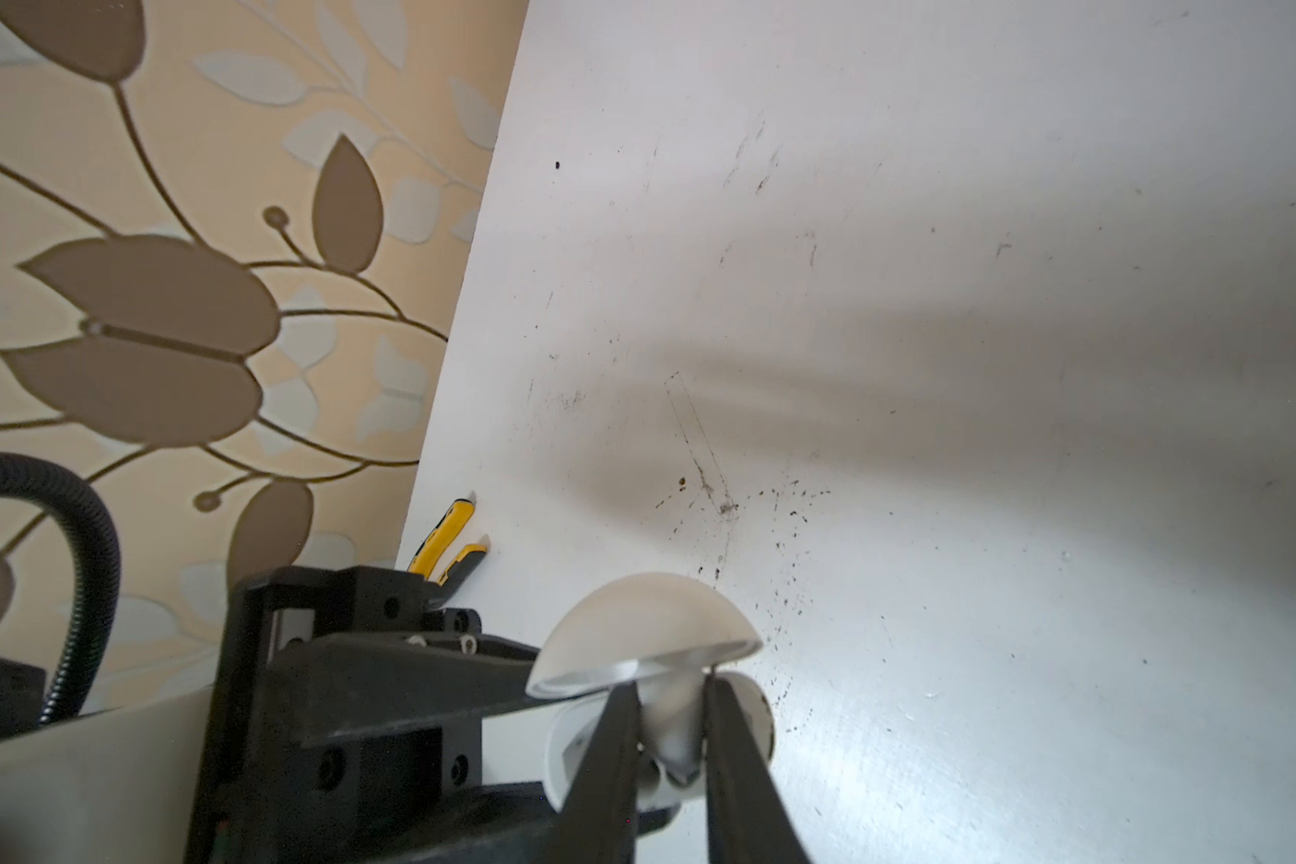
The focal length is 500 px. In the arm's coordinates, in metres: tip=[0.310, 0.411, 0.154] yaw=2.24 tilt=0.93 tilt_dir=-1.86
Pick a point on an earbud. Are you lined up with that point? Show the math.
Earbud: pixel (670, 738)
Where the gripper would land if lowered vertically: (666, 711)
Error right in the image ≈ 0.001 m
Error up in the image ≈ -0.003 m
Image right, in the arm's axes = (cos(yaw), sin(yaw)) = (cos(2.24), sin(2.24)) = (-0.620, 0.784)
Image up, in the arm's axes = (-sin(yaw), cos(yaw)) = (-0.784, -0.620)
Move = error right · image right + error up · image up = 0.001 · (-0.620, 0.784) + (-0.003) · (-0.784, -0.620) = (0.002, 0.003) m
New position = tip + move = (0.310, 0.411) + (0.002, 0.003) = (0.312, 0.414) m
Length of the move = √(0.002² + 0.003²) = 0.004 m
Lined up (within 0.02 m)? 0.004 < 0.02, so yes
